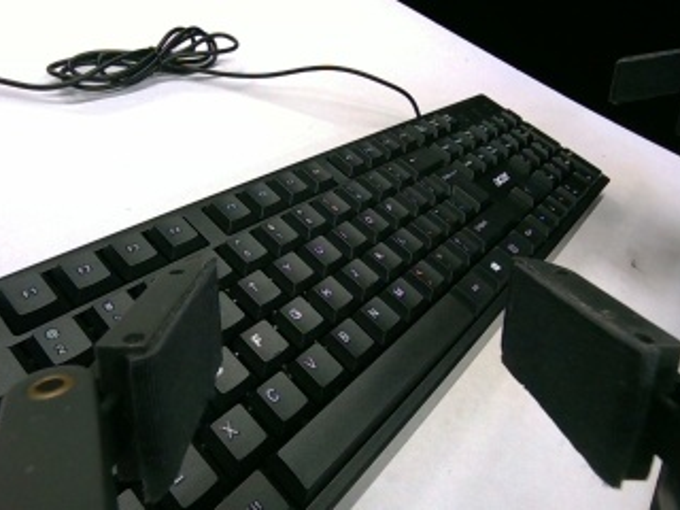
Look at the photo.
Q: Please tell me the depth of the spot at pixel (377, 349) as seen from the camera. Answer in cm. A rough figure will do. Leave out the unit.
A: 18
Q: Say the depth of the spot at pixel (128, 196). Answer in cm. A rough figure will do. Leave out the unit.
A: 22
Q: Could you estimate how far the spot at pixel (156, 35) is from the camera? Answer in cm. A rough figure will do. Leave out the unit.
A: 35
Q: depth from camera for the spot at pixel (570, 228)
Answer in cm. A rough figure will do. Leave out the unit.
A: 30
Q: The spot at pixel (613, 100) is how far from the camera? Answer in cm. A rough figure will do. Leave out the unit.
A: 28
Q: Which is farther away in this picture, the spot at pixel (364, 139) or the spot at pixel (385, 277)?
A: spot at pixel (364, 139)
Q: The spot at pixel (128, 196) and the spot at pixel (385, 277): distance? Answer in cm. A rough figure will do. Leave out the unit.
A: 13
